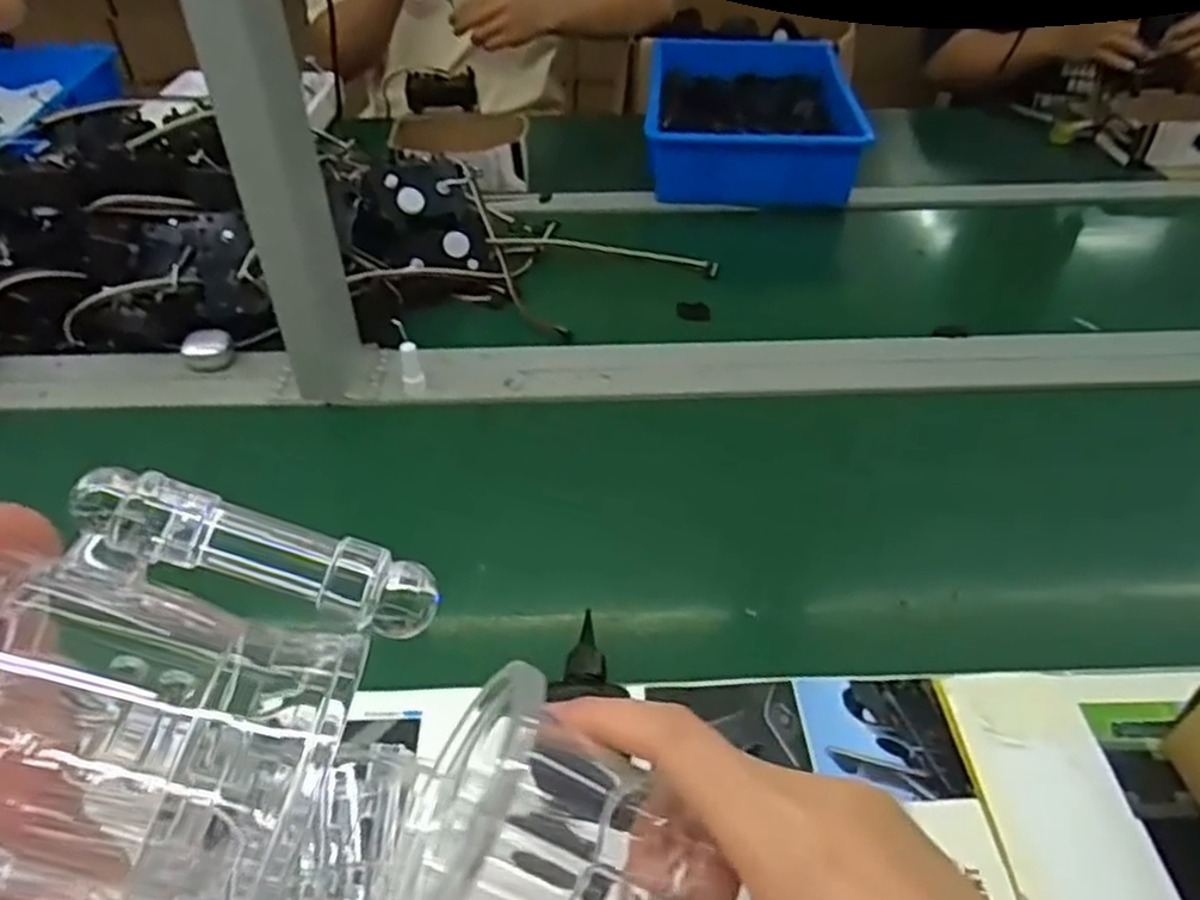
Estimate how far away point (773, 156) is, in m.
1.132
